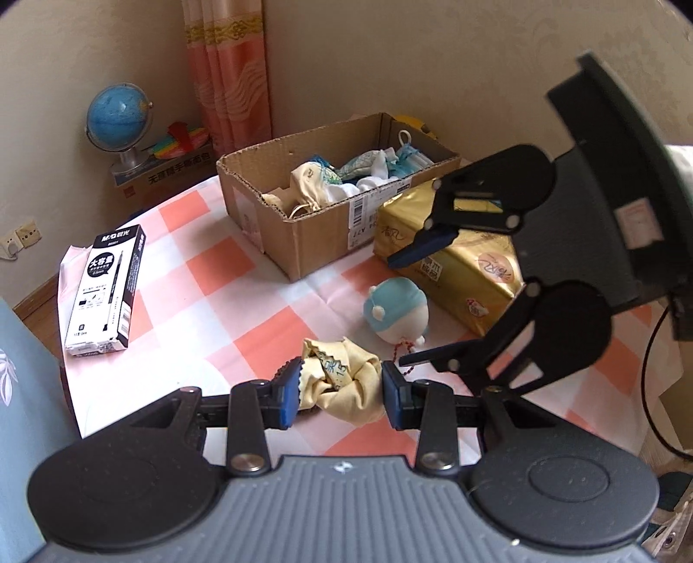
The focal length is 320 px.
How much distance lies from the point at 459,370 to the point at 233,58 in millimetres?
804

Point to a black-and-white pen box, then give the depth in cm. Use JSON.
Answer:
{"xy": [108, 285], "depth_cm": 25.2}

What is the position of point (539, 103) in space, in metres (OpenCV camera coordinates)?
(0.256, -0.243, 0.308)

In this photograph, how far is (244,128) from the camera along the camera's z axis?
74.9 centimetres

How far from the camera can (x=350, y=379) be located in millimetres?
145

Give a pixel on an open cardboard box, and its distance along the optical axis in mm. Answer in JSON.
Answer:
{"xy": [302, 247], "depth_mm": 252}

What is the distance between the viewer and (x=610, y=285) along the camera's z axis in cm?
10.7

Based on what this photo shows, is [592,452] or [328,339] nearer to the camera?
[592,452]

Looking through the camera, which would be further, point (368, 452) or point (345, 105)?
point (345, 105)

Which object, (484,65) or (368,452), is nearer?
(368,452)

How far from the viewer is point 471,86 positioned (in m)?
0.370

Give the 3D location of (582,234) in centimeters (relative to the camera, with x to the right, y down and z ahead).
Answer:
(11.3, -2.7, 12.0)

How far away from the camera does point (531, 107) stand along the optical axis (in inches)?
12.62

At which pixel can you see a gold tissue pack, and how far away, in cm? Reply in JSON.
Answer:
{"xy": [468, 277], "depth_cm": 22.4}

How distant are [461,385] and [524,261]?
0.115m

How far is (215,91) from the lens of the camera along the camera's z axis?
662 mm

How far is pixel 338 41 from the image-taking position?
19.28 inches

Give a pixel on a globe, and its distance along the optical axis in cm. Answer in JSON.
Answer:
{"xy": [116, 116], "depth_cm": 63.5}

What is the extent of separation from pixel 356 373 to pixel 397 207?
0.159 metres

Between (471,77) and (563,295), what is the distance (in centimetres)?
39.4

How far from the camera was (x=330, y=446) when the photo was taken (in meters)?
0.198
